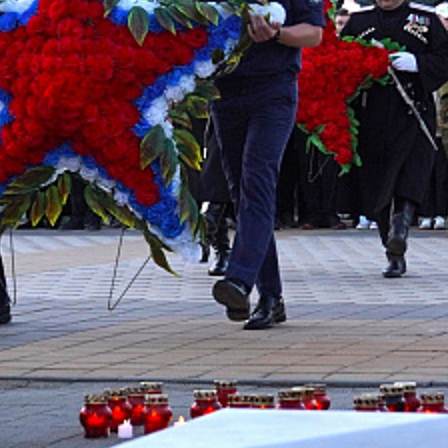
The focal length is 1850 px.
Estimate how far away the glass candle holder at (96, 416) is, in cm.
585.2
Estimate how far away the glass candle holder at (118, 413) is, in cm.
589.8
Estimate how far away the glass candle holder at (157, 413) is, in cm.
581.2
